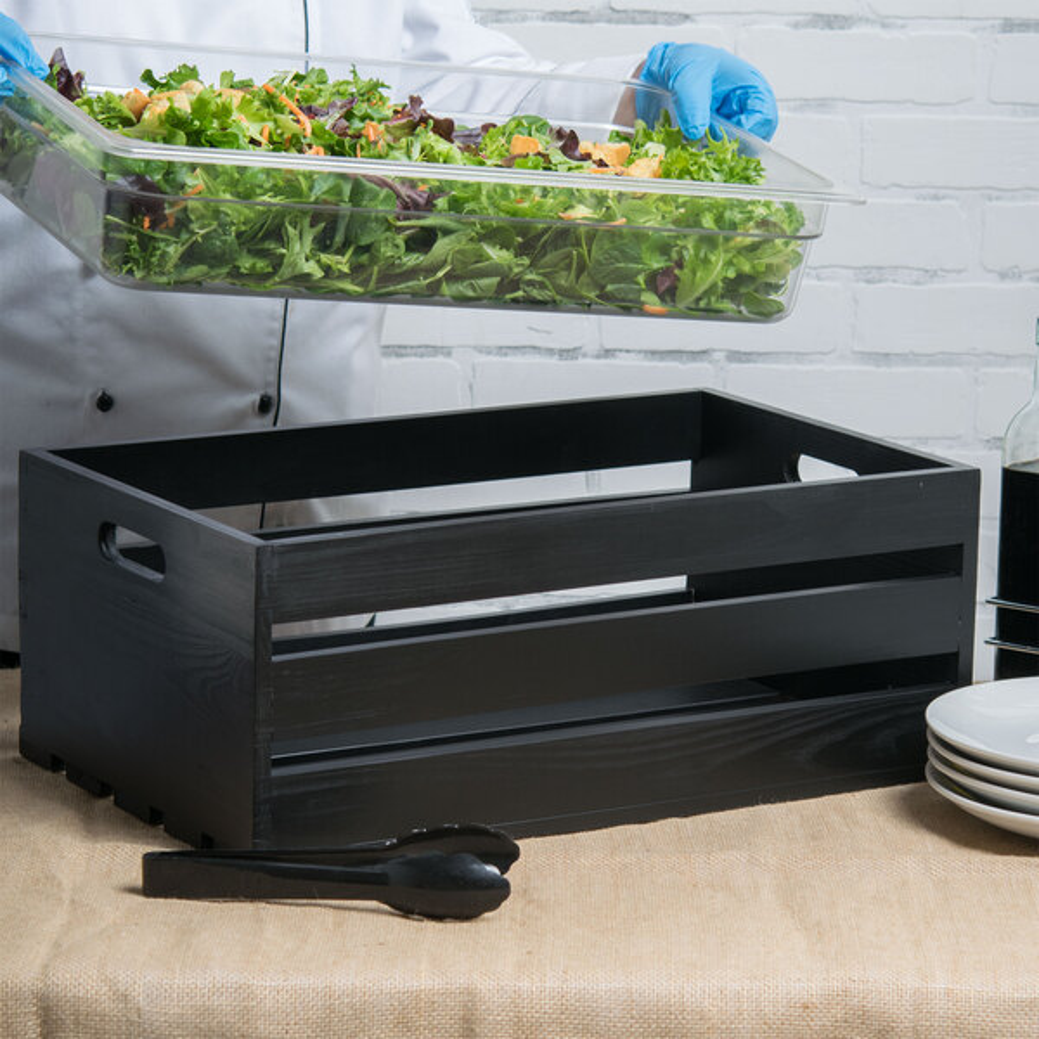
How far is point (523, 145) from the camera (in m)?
2.667
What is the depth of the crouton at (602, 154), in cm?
269.0
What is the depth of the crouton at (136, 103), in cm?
260.4
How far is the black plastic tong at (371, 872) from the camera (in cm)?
237.6
